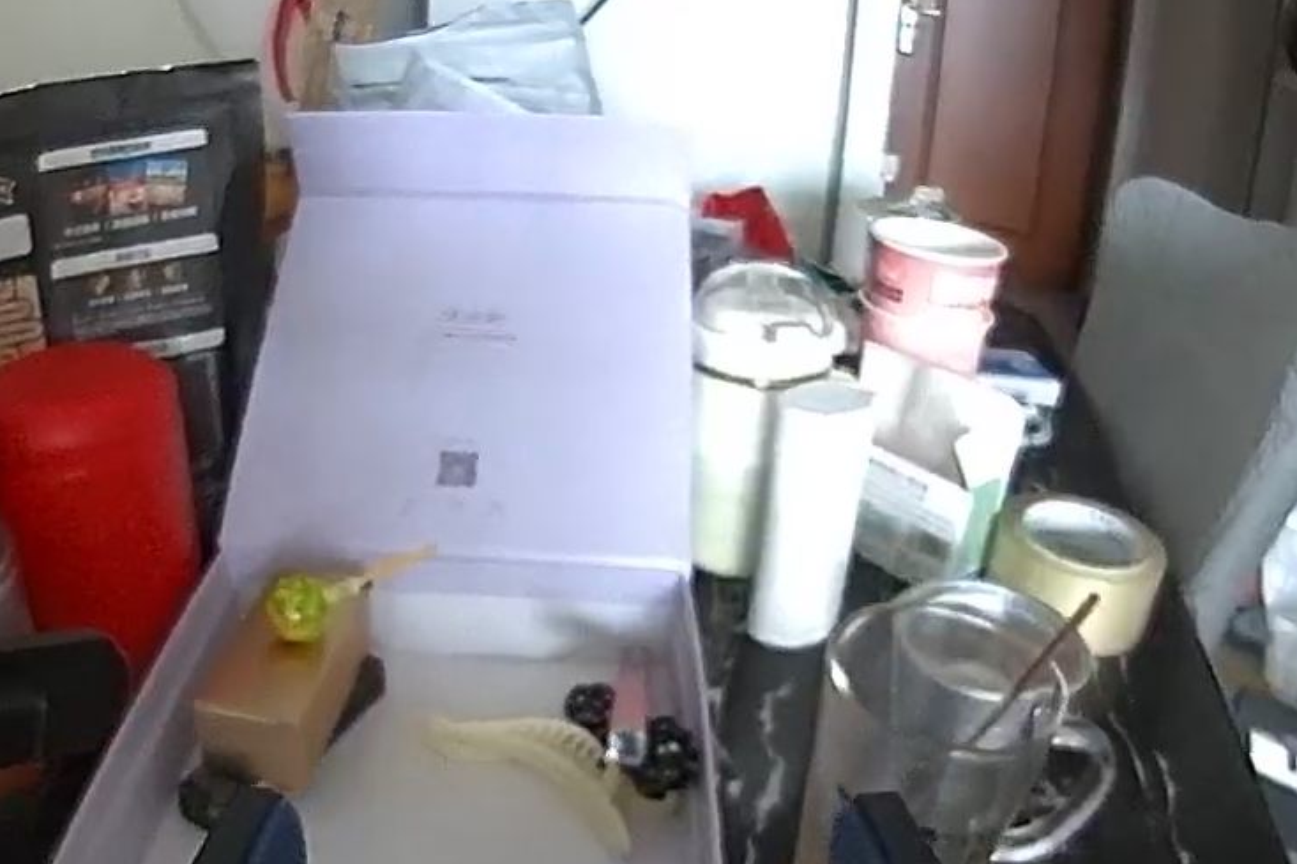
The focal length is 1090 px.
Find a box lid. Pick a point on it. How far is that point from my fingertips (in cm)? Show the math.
Where the fingertips would meet: at (575, 819), depth ~ 12.9 cm
Box lid: at (477, 324), depth ~ 55.6 cm
Ahead = object depth - fingertip depth = 55.6 - 12.9 = 42.7 cm
Right of the fingertips ~ -4.7 cm
Down from the fingertips ~ -13.8 cm
Distance = sqrt(ahead**2 + right**2 + down**2) = sqrt(42.7**2 + (-4.7)**2 + (-13.8)**2) = 45.1 cm
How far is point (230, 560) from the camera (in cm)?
50.4
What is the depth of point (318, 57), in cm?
71.8
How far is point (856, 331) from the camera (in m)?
0.706
